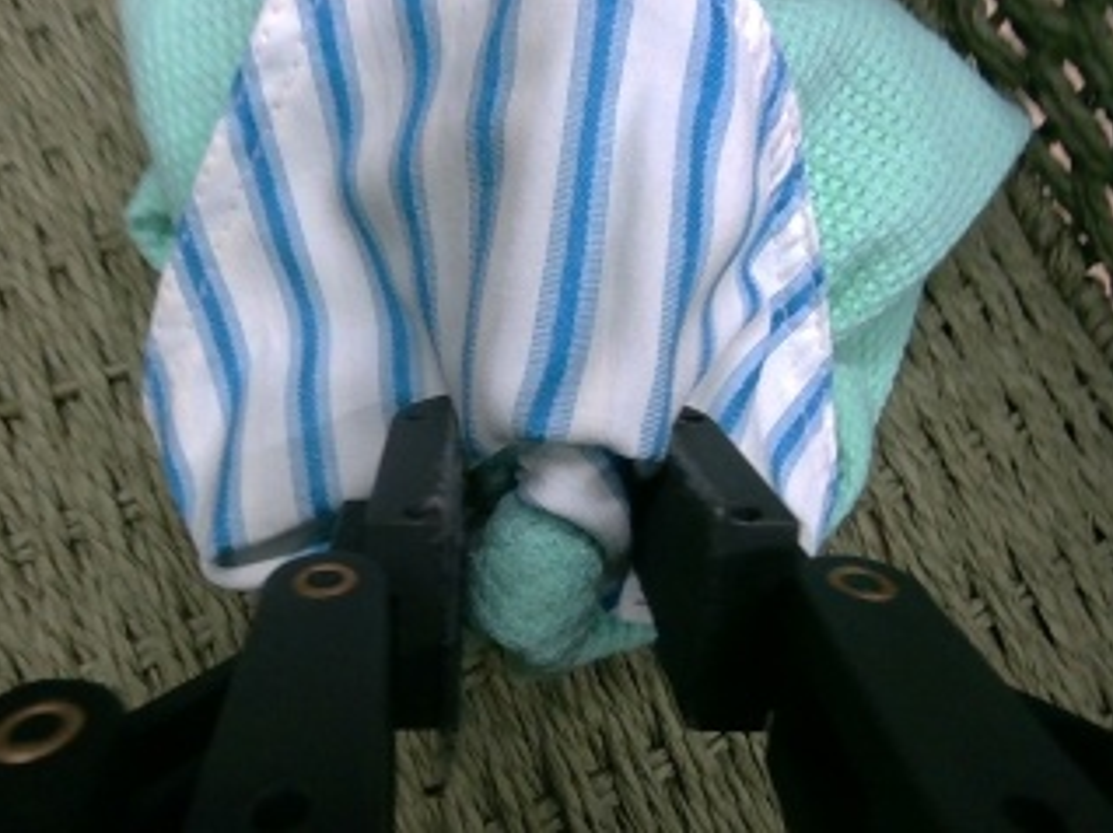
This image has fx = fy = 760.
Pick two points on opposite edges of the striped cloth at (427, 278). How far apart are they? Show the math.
True size ≈ 8.4 cm
Opposite edges: (158, 297), (818, 252)
Size in pixels = √((818 - 158)² + (297 - 252)²) = 662 px
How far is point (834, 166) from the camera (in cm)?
11.5
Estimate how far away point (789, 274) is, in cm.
9.5
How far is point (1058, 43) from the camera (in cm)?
13.3
